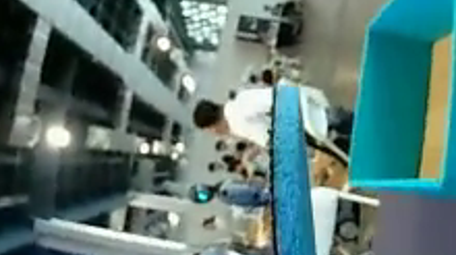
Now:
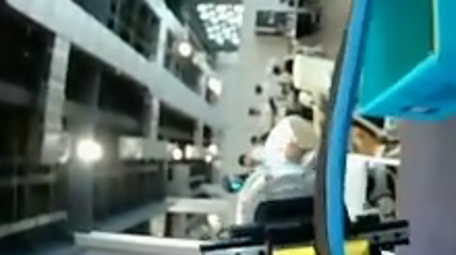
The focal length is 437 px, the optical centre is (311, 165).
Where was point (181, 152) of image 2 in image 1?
[148, 147]
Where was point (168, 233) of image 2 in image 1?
[128, 227]
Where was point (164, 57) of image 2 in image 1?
[142, 49]
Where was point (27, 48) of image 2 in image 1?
[8, 27]
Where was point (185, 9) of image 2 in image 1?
[169, 3]
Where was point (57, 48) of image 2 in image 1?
[37, 30]
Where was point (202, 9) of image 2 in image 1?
[185, 5]
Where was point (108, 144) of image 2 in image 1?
[77, 132]
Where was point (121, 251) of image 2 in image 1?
[79, 242]
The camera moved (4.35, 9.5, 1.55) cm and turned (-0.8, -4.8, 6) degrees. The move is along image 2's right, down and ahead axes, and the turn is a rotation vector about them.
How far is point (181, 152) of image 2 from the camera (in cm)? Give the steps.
In image 1: (148, 147)
Lens distortion: too large to triangulate
Estimated depth: about 794.0 cm
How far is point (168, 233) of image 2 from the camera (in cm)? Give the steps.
In image 1: (128, 227)
Lens distortion: too large to triangulate
Estimated depth: about 777.8 cm
